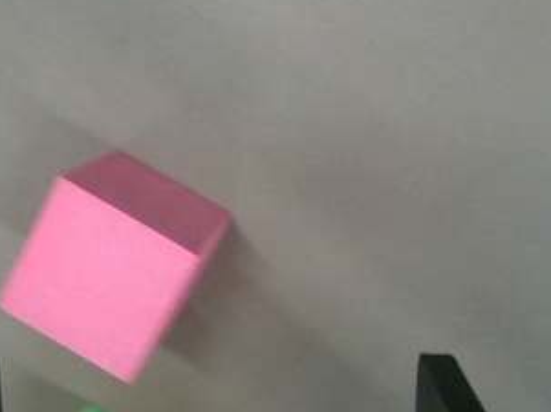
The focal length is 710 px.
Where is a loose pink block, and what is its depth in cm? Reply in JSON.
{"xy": [116, 266], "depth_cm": 26.0}
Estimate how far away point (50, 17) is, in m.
0.311
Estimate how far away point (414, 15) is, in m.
0.286
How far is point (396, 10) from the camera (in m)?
0.287
